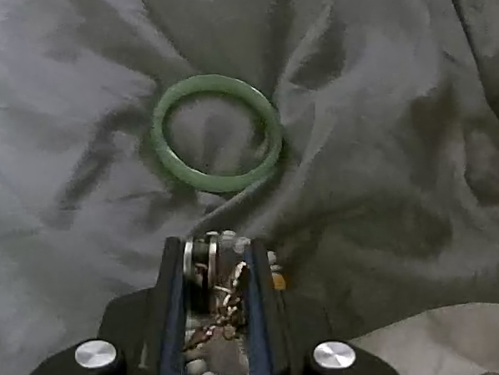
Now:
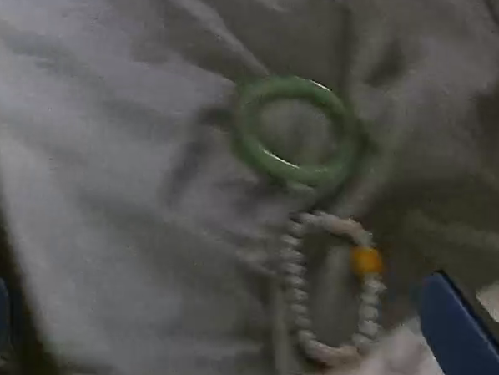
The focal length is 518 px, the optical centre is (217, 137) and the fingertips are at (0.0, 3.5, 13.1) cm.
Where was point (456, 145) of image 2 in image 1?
[379, 157]
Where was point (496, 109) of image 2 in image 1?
[436, 115]
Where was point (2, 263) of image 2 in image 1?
out of view
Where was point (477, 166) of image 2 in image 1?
[404, 181]
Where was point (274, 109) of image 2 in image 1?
[191, 111]
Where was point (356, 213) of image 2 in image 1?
[264, 231]
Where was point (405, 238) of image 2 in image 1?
[319, 261]
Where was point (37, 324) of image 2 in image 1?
out of view
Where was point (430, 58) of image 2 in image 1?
[369, 53]
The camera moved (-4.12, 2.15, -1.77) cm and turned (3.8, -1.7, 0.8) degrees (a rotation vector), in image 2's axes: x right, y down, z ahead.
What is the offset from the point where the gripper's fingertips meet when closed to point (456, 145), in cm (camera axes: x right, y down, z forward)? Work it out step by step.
Match in image 1: (379, 157)
Lens distortion: too large to triangulate
Estimated depth ~ 26.1 cm
Right of the camera ~ 13.0 cm
Down from the camera ~ 0.4 cm
Offset = (right, down, depth) - fingertips = (13.0, 0.4, 26.1) - (0.0, 3.5, 13.1) = (13.0, -3.1, 13.0) cm
Would closing now pinch that exact spot? no
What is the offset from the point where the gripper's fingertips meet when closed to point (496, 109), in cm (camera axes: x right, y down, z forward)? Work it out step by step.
Match in image 1: (436, 115)
Lens distortion: too large to triangulate
Estimated depth ~ 28.5 cm
Right of the camera ~ 17.1 cm
Down from the camera ~ -1.7 cm
Offset = (right, down, depth) - fingertips = (17.1, -1.7, 28.5) - (0.0, 3.5, 13.1) = (17.1, -5.2, 15.4) cm
Would closing now pinch that exact spot? no
